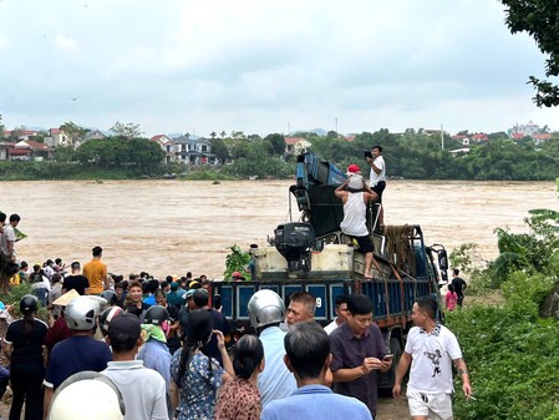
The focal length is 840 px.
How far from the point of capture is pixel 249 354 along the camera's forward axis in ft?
13.9

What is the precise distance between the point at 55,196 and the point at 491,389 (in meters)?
58.3

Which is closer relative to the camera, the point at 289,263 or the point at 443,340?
the point at 443,340

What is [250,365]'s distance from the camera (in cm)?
426

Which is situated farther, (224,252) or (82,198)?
(82,198)

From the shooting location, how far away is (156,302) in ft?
37.0

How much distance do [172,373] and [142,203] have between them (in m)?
55.0

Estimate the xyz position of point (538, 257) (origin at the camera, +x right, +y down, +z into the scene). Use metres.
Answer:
(6.84, 1.24, 22.69)

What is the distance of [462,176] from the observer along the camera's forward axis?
77.8 m

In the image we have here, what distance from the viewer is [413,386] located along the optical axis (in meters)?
6.78

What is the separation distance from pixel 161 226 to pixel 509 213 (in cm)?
2007

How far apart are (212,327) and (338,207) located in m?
8.66

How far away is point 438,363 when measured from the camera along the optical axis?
6.67m

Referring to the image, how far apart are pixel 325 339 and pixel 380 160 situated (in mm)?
8525

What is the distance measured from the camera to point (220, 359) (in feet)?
17.6

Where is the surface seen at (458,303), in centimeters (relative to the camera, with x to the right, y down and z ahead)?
(382, 199, 1829)

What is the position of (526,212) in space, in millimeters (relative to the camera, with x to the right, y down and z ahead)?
(14389, 122, 50010)

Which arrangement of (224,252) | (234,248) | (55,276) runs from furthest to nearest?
(224,252) > (234,248) > (55,276)

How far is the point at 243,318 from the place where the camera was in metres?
9.98

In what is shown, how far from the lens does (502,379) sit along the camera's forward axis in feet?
31.9

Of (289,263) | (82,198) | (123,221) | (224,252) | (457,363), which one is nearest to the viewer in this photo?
(457,363)

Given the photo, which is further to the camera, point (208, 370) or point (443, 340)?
point (443, 340)

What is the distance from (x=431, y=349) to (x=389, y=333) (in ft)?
13.1
